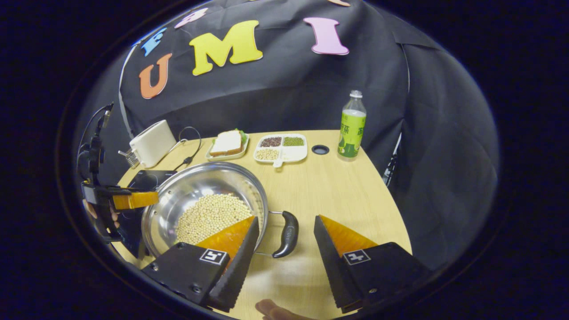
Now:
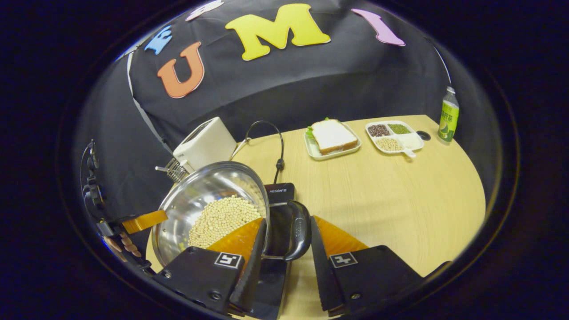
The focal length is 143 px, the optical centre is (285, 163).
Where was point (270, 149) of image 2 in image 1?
[191, 149]
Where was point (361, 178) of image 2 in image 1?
hidden
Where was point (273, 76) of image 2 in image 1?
[209, 90]
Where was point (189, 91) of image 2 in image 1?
[154, 95]
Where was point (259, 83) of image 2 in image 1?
[199, 95]
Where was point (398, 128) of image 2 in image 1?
[292, 141]
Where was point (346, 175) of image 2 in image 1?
hidden
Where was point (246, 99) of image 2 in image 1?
[189, 107]
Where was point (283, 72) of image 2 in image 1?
[217, 87]
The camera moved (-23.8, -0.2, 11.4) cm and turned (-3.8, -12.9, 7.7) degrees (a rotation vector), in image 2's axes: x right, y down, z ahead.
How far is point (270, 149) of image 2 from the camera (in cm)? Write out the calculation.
Same point in image 1: (191, 149)
Lens distortion: too large to triangulate
Estimated depth ≈ 46.6 cm
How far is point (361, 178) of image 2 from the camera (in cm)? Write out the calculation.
Same point in image 1: hidden, so can't triangulate
Estimated depth ≈ 28.1 cm
